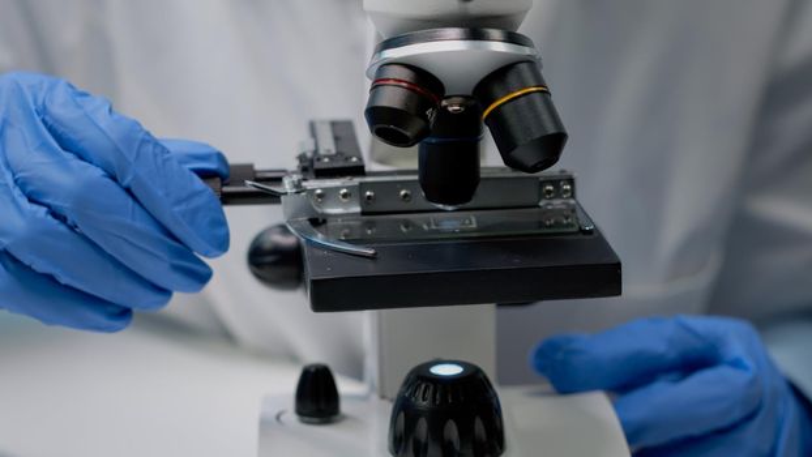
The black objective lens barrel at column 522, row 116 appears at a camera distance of 43.2 centimeters.
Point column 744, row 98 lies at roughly 63.1 centimeters from the camera.
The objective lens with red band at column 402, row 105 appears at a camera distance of 42.9 centimeters.
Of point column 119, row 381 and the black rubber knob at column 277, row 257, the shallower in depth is the black rubber knob at column 277, row 257.
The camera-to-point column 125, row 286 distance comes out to 52.1 centimeters.
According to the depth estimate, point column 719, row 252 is 65.2 centimeters from the camera.
